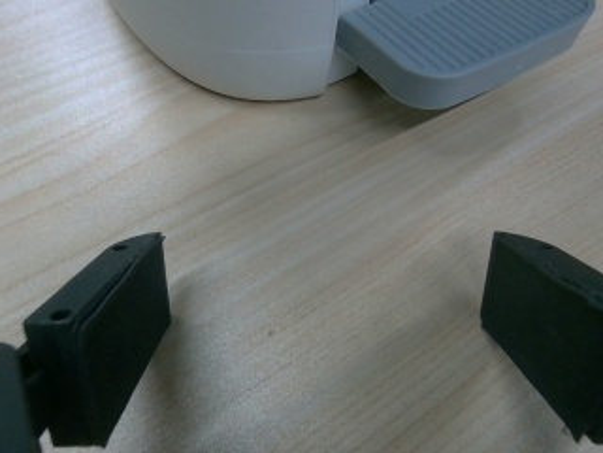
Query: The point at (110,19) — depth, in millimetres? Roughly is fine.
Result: 164 mm.
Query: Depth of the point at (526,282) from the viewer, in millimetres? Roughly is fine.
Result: 78 mm.
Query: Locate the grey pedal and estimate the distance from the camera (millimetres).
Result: (462,42), 111 mm
